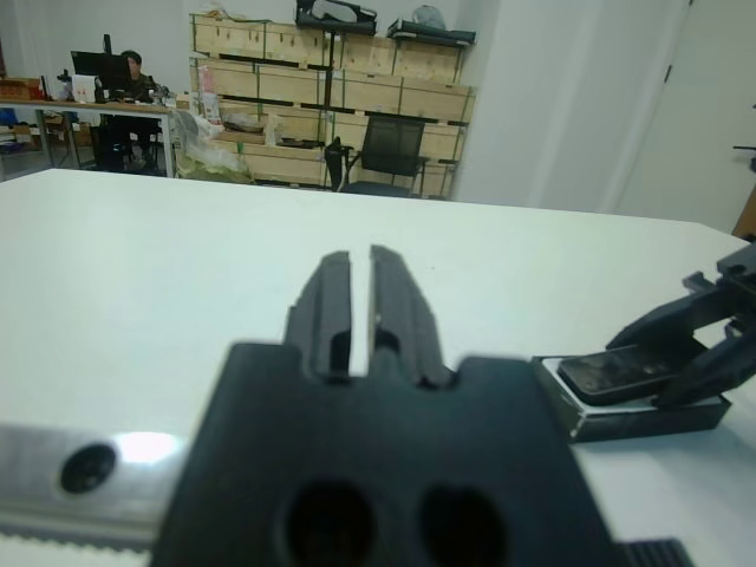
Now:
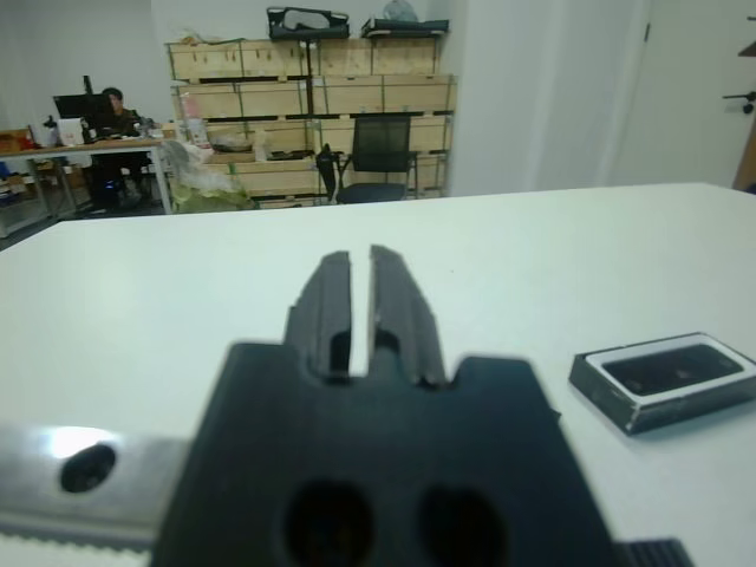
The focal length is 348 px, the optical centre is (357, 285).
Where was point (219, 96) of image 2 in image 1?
[237, 74]
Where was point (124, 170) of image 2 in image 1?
[132, 135]
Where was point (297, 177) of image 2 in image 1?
[303, 166]
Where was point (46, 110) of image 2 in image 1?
[62, 64]
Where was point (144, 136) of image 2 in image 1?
[157, 103]
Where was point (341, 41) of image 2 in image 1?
[367, 38]
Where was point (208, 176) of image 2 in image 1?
[215, 152]
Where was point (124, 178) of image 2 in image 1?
[131, 143]
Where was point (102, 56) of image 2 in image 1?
[125, 17]
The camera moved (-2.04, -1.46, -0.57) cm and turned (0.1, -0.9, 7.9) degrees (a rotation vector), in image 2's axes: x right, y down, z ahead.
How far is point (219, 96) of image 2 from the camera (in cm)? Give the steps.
In image 1: (237, 74)
Lens distortion: small
Without the rotation = (237, 74) rotated by (-0.1, 0.9, -7.9) degrees = (216, 94)
Parallax in x = 216 - 219 = -3 px, too small to triangulate
Estimated depth ~ 277.9 cm
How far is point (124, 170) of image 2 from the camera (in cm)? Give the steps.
In image 1: (132, 135)
Lens distortion: small
Without the rotation = (132, 135) rotated by (-0.1, 0.9, -7.9) degrees = (122, 169)
Parallax in x = 122 - 124 = -2 px, too small to triangulate
Estimated depth ~ 331.4 cm
